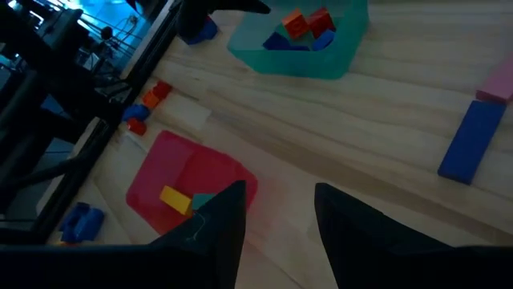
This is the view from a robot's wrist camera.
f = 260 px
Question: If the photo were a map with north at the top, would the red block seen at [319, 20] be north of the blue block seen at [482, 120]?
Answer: yes

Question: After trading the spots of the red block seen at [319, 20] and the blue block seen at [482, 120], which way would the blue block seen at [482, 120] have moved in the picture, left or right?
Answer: left

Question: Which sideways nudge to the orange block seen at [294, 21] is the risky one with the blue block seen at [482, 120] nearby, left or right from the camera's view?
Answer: right

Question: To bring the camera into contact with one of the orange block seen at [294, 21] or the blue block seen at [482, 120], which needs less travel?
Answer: the blue block

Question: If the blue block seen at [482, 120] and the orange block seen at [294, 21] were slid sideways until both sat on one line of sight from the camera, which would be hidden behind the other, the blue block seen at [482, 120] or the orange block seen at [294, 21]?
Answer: the orange block

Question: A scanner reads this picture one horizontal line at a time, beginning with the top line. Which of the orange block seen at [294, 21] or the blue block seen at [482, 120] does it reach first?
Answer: the orange block

